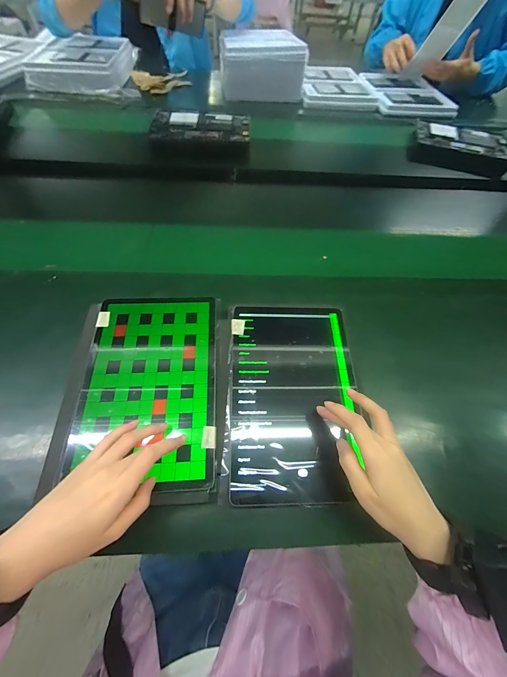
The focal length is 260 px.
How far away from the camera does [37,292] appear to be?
1.388 ft

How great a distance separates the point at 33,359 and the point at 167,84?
96.5 centimetres

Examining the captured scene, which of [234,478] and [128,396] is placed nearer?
[234,478]

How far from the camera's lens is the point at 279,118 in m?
0.844

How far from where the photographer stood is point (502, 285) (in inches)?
17.91

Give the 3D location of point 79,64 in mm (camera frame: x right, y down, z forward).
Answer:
(-509, -800, 755)

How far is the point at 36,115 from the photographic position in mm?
736

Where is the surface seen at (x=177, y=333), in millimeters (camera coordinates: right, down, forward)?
(-107, -8, 366)

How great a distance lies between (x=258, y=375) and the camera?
0.345 metres

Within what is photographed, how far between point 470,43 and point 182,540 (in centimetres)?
142.1

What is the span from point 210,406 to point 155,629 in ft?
1.037

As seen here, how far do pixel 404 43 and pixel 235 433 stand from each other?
129.6 cm

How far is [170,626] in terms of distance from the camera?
36.0 cm

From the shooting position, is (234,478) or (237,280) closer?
(234,478)

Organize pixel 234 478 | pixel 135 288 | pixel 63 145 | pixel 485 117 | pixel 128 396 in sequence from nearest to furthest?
pixel 234 478 < pixel 128 396 < pixel 135 288 < pixel 63 145 < pixel 485 117

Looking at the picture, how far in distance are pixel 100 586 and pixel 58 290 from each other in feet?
3.008

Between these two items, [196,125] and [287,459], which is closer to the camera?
[287,459]

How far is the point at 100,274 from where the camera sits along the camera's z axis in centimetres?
44.8

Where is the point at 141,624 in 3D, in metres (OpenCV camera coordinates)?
(-0.159, 0.404, 0.365)

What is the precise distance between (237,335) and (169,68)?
1175mm

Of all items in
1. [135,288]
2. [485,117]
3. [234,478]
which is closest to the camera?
[234,478]

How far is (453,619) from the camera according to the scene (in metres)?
0.215

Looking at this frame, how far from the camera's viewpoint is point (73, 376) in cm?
33.9
